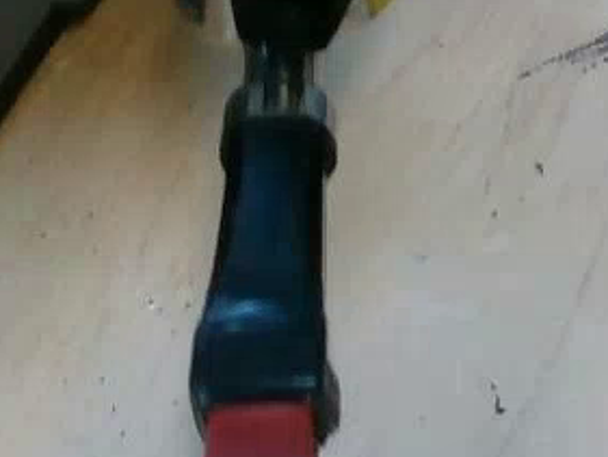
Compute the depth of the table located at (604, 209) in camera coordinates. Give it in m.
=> 0.38 metres
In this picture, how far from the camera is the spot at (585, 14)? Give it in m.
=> 0.42 metres
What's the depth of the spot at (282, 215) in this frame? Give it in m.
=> 0.26 metres
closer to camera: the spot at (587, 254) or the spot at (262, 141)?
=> The spot at (262, 141)
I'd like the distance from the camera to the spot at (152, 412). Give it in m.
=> 0.35 metres
